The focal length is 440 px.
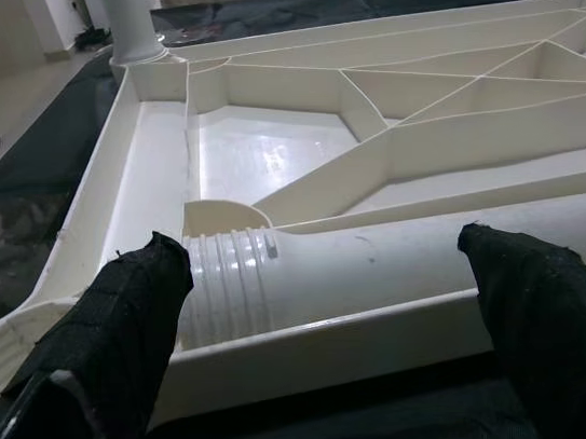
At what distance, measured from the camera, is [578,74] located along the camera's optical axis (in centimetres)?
28.7

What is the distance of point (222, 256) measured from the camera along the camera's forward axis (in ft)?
0.448

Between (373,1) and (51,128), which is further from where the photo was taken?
(373,1)

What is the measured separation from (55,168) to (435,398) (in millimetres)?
292

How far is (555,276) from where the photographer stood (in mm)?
73

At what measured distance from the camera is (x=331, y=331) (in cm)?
13.2

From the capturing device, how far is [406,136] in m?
0.226

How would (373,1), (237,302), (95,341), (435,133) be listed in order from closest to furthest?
(95,341)
(237,302)
(435,133)
(373,1)

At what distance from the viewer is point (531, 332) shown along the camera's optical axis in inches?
3.08

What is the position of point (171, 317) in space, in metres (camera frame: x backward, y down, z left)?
(-0.091, 0.020, 0.025)

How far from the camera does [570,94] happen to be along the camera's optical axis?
252 mm

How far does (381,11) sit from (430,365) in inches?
23.50

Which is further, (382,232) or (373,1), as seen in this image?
(373,1)

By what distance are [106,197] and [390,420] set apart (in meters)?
0.186

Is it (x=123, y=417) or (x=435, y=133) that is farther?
(x=435, y=133)

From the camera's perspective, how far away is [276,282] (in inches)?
5.29

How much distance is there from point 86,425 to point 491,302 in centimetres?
7.7

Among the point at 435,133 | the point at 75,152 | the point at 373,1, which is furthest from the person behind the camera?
the point at 373,1

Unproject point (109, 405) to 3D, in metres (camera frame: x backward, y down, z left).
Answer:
(-0.066, 0.028, 0.027)

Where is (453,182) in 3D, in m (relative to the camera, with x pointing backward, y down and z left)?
(-0.232, -0.019, -0.085)

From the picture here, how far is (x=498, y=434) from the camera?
0.135 metres

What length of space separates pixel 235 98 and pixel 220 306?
27.3cm

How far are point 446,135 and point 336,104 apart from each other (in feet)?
0.399
